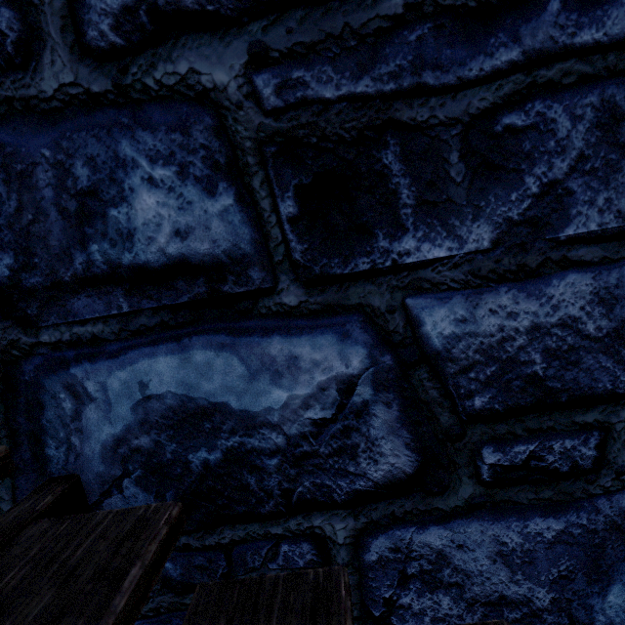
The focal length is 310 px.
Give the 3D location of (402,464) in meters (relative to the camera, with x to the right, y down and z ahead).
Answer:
(0.25, 0.42, 0.87)

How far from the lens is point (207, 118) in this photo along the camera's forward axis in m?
0.74

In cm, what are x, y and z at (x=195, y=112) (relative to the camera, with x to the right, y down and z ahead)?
(-28, -47, 74)

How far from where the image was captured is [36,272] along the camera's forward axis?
2.67 ft

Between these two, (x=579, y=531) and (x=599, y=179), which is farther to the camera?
(x=579, y=531)

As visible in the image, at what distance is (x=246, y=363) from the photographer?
0.84 meters

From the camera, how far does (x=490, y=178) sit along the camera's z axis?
0.75 metres

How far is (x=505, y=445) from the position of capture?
852 millimetres

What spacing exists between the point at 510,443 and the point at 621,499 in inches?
14.1

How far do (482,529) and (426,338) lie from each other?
0.59 metres

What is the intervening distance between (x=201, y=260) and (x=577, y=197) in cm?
93

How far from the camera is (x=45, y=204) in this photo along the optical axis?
2.58 feet

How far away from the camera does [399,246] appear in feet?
2.55

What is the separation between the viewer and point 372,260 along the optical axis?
2.57 ft

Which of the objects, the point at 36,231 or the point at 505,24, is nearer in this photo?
the point at 505,24

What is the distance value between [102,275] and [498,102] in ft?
3.46

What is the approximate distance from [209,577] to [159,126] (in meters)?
1.26

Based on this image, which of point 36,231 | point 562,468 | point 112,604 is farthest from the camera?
point 562,468

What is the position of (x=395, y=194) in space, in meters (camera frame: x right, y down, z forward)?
(0.20, -0.29, 0.76)

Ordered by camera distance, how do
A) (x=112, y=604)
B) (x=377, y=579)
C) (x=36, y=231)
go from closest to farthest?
(x=112, y=604), (x=36, y=231), (x=377, y=579)

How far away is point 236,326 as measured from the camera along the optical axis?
821mm

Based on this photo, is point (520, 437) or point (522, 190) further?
point (520, 437)

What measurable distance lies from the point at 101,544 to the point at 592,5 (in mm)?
1506
